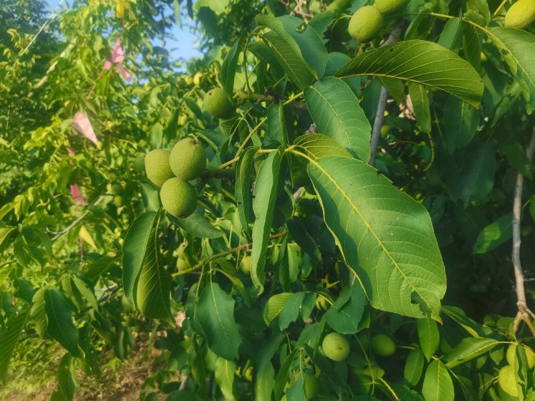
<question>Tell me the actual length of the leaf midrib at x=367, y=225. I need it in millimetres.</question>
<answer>165 mm</answer>
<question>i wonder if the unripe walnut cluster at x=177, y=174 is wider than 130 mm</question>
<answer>nope</answer>
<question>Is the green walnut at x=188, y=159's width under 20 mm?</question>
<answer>nope</answer>
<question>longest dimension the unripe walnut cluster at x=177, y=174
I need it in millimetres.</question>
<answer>81 mm</answer>
